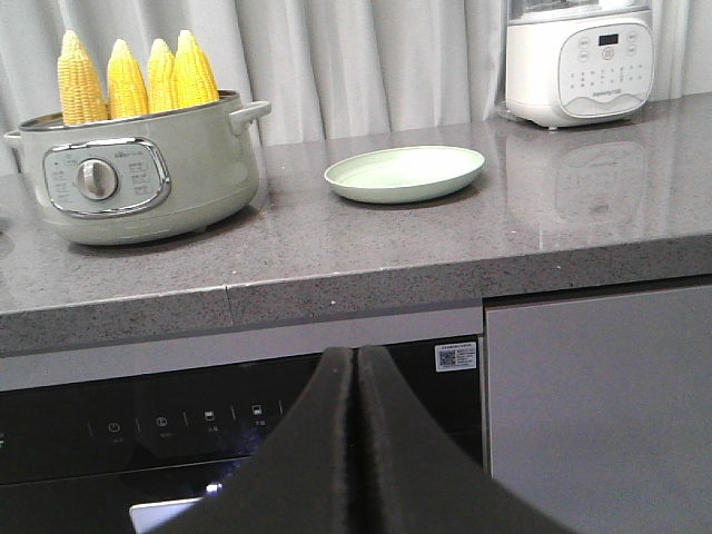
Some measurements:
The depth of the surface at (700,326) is 548 millimetres.
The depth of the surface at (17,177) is 1063 millimetres.
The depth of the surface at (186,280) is 504 millimetres.
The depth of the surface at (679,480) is 630 millimetres.
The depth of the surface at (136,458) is 568 millimetres.
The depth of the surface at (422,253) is 502 millimetres.
